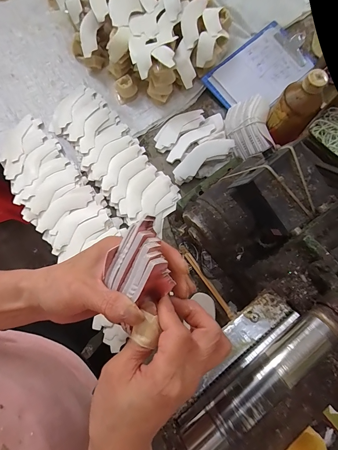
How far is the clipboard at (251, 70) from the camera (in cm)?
59.1
